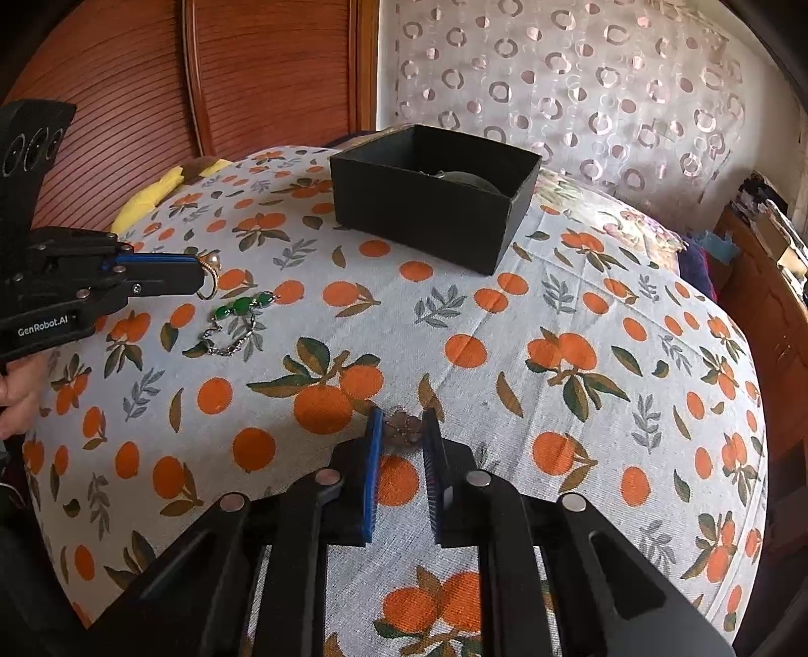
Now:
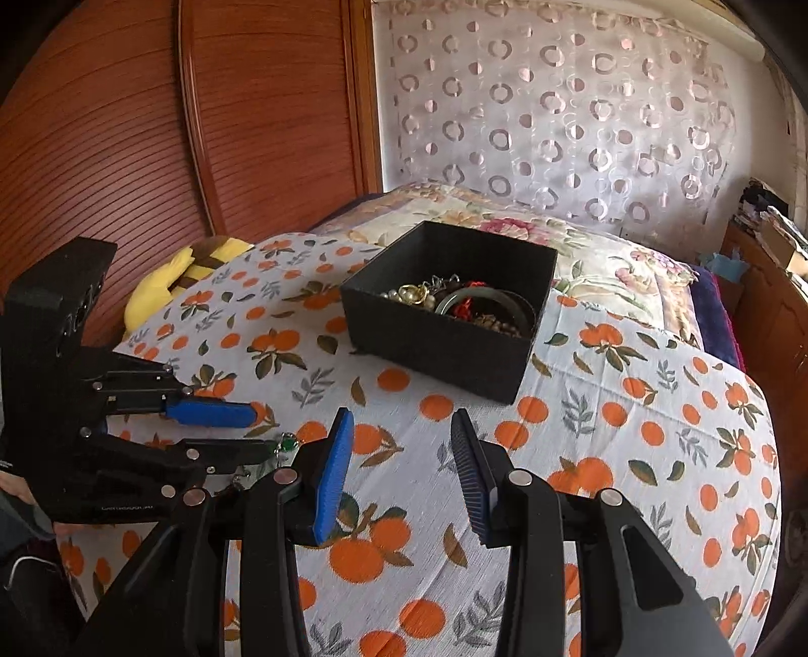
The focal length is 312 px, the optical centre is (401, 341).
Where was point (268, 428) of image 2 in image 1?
[246, 289]
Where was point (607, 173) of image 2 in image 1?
[605, 137]
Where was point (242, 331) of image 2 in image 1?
[229, 218]
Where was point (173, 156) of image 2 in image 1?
[167, 87]
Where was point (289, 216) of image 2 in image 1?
[280, 146]
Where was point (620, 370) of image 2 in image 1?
[601, 271]
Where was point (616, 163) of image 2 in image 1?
[616, 130]
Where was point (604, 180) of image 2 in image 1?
[602, 143]
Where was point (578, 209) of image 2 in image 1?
[572, 168]
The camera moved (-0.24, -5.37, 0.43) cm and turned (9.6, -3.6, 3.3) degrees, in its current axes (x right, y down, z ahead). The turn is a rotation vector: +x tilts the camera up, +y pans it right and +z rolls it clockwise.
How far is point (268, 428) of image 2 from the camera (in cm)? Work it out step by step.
In image 1: (246, 289)
Lens distortion: too large to triangulate
Depth ~ 18.5 cm
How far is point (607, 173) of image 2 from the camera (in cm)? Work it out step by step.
In image 1: (605, 137)
Lens distortion: too large to triangulate
Depth ~ 135.3 cm
